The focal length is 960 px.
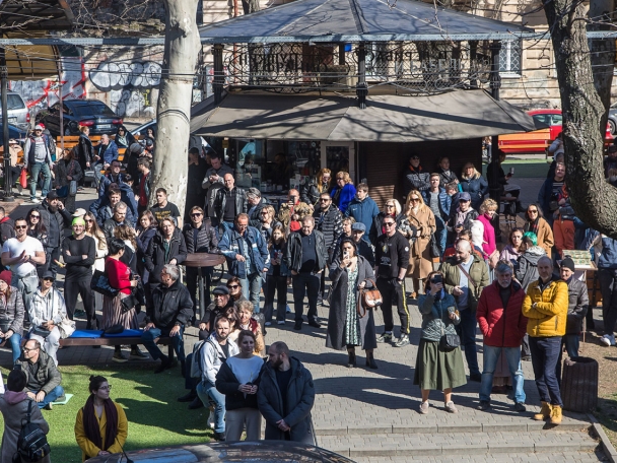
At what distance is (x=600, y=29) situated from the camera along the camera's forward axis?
2175 cm

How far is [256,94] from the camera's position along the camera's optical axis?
22.3 m

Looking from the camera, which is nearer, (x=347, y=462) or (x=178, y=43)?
(x=347, y=462)

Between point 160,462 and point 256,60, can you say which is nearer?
point 160,462

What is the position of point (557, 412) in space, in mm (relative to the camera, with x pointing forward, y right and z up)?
(11015, 2834, -2061)

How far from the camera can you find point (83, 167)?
2661 centimetres

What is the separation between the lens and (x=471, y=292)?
41.1 feet

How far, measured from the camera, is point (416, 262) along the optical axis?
1605cm

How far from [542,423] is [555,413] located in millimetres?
203

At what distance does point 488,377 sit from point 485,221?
4.48m

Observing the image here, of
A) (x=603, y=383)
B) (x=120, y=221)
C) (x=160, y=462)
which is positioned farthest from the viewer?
(x=120, y=221)

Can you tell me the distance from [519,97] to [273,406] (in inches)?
1380

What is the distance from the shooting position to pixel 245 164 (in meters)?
22.6

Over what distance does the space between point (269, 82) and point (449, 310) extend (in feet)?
39.3

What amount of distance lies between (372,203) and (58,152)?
1444cm

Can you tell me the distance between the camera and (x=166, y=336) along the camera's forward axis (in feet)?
43.2

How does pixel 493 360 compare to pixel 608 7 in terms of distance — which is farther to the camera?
pixel 608 7

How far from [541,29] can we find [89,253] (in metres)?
26.7

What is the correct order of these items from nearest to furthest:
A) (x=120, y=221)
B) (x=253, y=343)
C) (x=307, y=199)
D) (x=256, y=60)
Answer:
1. (x=253, y=343)
2. (x=120, y=221)
3. (x=307, y=199)
4. (x=256, y=60)

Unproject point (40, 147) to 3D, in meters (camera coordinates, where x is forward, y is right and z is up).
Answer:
(24.93, -6.96, 2.17)

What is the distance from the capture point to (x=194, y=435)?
11.3 metres

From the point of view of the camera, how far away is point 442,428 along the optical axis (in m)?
11.0

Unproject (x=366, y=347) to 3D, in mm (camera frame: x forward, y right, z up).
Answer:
(12943, 782, -1558)
